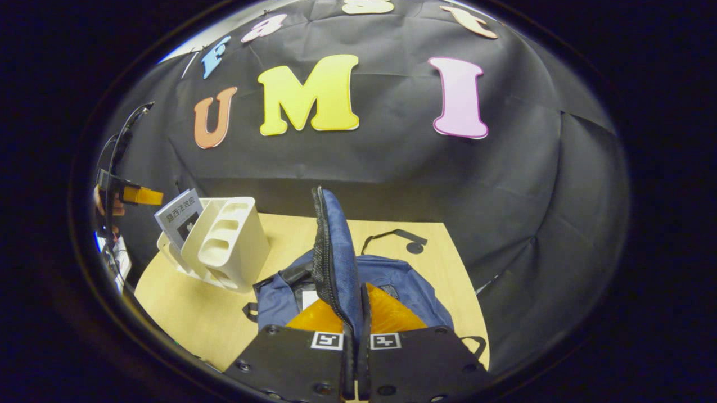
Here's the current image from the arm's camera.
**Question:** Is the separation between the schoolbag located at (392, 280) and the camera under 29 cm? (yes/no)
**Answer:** no

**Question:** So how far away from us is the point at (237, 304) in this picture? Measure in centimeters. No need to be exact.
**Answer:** 32 cm

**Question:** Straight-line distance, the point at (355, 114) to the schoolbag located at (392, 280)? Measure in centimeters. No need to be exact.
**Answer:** 52 cm

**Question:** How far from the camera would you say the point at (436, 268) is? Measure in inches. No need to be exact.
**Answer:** 18 in

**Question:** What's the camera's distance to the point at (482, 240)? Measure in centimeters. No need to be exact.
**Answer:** 63 cm

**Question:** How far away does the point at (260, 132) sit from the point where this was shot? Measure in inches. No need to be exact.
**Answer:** 22 in

